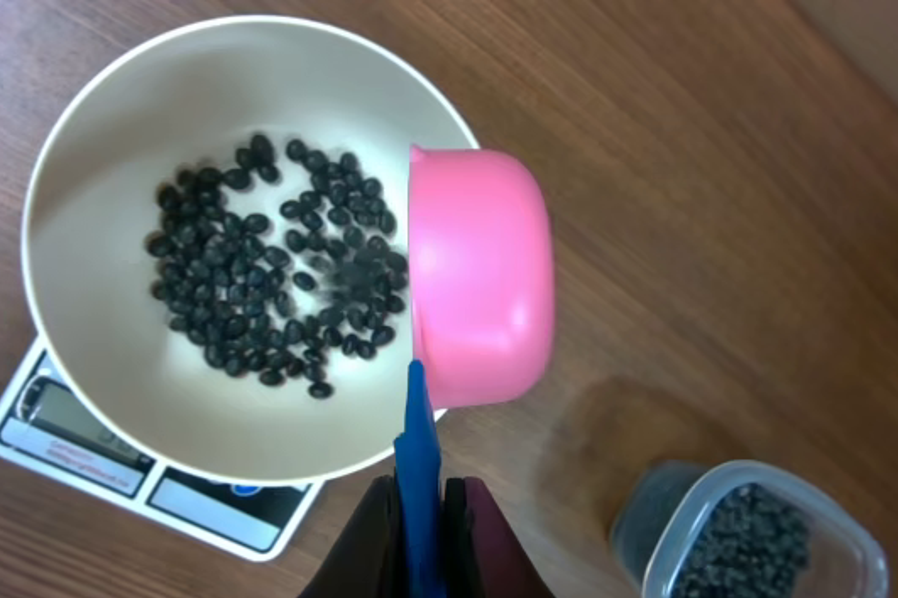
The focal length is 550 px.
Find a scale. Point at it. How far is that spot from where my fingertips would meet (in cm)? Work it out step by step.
Where the fingertips would meet: at (429, 504), depth ≈ 9.5 cm
Scale: at (48, 433), depth ≈ 25.5 cm
Ahead = object depth − fingertip depth = 25.5 − 9.5 = 16.0 cm
Right of the fingertips ≈ -18.0 cm
Down from the fingertips ≈ 2.6 cm
Distance = √(ahead² + right² + down²) = √(16.0² + (-18.0)² + 2.6²) = 24.2 cm
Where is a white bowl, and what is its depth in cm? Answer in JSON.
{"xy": [235, 76], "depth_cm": 21.1}
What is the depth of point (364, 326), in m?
0.27
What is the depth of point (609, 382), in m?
0.35
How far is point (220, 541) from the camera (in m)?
0.28
